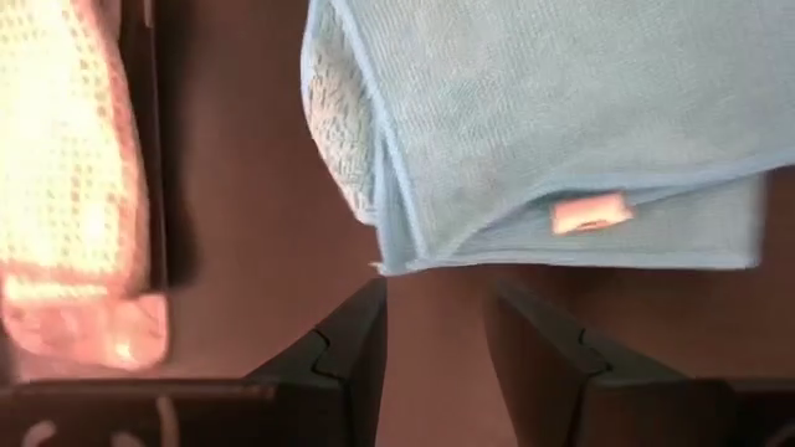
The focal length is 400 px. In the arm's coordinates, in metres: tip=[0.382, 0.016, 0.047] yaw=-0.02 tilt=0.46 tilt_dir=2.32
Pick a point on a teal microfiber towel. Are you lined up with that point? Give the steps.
Teal microfiber towel: pixel (498, 107)
Where the gripper would land: (472, 271)
Offset right in the picture ≈ 0.012 m
Offset up in the picture ≈ 0.063 m
Picture right, in the arm's axes = (cos(yaw), sin(yaw)) = (cos(-0.02), sin(-0.02)) = (1.000, -0.020)
Picture up, in the arm's axes = (-sin(yaw), cos(yaw)) = (0.020, 1.000)
Move = offset right × picture right + offset up × picture up = 0.012 × (1.000, -0.020) + 0.063 × (0.020, 1.000) = (0.013, 0.063) m
New position = tip + move = (0.382, 0.016) + (0.013, 0.063) = (0.395, 0.079) m
Length of the move = √(0.013² + 0.063²) = 0.064 m
Lined up (within 0.02 m)? 0.064 ≥ 0.02, so no
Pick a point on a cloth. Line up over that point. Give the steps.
Cloth: pixel (72, 185)
Where the gripper would land: (472, 271)
Offset right in the picture ≈ -0.198 m
Offset up in the picture ≈ 0.039 m
Picture right, in the arm's axes = (cos(yaw), sin(yaw)) = (cos(-0.02), sin(-0.02)) = (1.000, -0.020)
Picture up, in the arm's axes = (-sin(yaw), cos(yaw)) = (0.020, 1.000)
Move = offset right × picture right + offset up × picture up = -0.198 × (1.000, -0.020) + 0.039 × (0.020, 1.000) = (-0.197, 0.043) m
New position = tip + move = (0.382, 0.016) + (-0.197, 0.043) = (0.185, 0.059) m
Length of the move = √((-0.197)² + 0.043²) = 0.202 m
Lined up already (within 0.02 m)? 0.202 ≥ 0.02, so no
